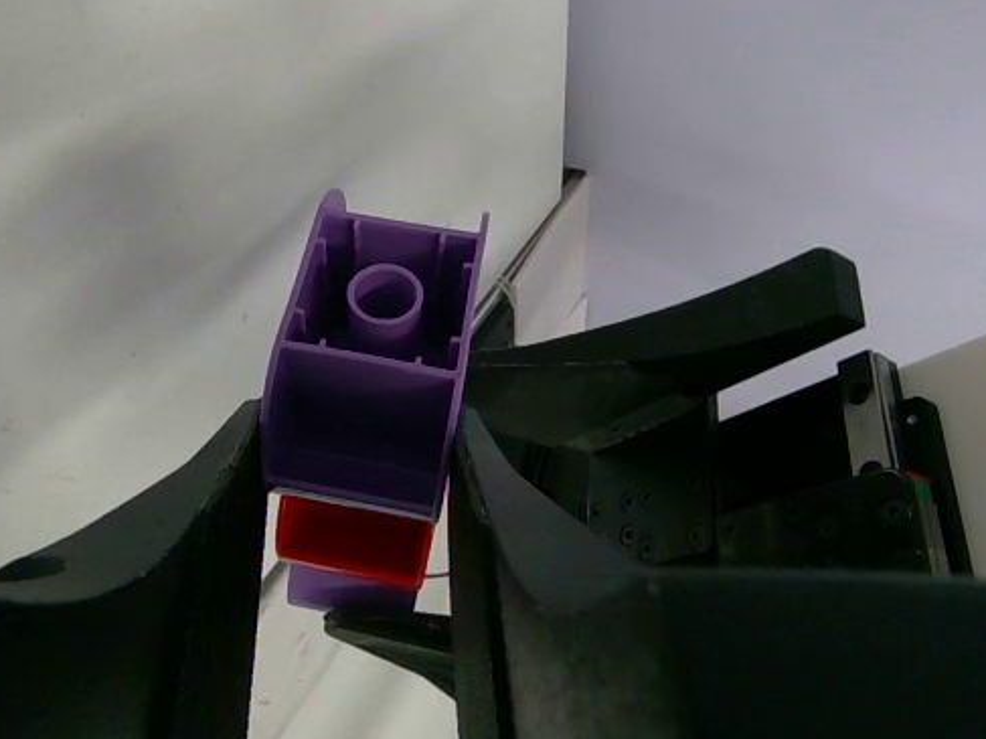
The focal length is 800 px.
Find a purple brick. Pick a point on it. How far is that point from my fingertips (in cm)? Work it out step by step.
Where the fingertips would meet: at (360, 417), depth ≈ 14.9 cm
Purple brick: at (375, 337), depth ≈ 13.9 cm
Ahead = object depth - fingertip depth = 13.9 - 14.9 = -1.0 cm
Right of the fingertips ≈ 0.3 cm
Down from the fingertips ≈ -1.5 cm
Total distance = sqrt(ahead^2 + right^2 + down^2) = sqrt((-1.0)^2 + 0.3^2 + (-1.5)^2) = 1.8 cm
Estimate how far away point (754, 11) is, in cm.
55.8
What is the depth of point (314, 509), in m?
0.16
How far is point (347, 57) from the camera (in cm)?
34.5
